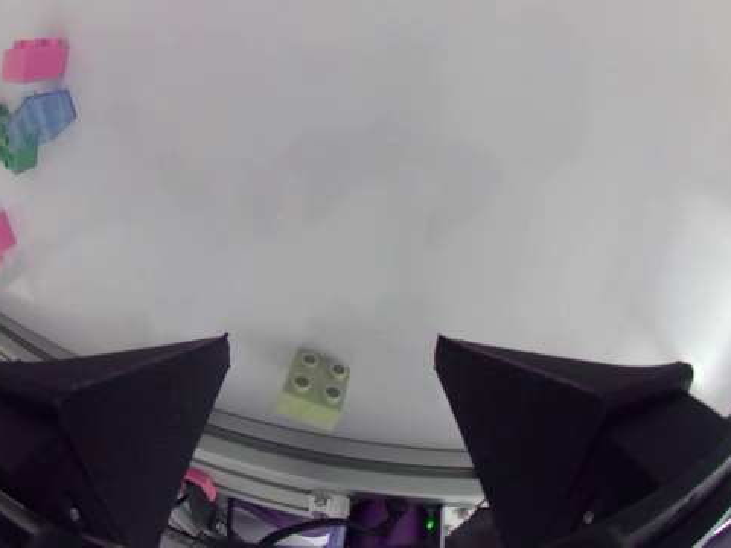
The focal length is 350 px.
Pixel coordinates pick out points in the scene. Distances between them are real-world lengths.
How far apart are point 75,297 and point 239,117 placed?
0.198 metres

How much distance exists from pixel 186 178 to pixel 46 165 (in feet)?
0.392

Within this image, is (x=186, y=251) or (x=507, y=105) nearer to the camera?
(x=507, y=105)

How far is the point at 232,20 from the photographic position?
4.03 inches

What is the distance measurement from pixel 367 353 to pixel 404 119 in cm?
11.7

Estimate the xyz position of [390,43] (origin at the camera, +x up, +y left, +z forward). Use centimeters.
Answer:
(8.3, -1.1, 10.5)

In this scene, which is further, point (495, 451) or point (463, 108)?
point (463, 108)

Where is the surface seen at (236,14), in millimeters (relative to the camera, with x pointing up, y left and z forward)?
(102, 49, 101)

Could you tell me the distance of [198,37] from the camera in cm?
10.6

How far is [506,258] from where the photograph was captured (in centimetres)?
14.4

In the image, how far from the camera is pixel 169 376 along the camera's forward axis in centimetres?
6.6

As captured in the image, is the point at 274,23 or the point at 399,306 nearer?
the point at 274,23

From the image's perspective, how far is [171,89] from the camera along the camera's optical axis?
11.8cm

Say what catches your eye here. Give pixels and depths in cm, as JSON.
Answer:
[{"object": "pale green brick", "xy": [317, 385], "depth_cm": 16.6}]

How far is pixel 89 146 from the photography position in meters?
0.133

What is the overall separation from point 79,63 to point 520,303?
258 millimetres

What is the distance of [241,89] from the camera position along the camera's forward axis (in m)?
0.118

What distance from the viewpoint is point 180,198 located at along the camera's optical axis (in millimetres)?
145
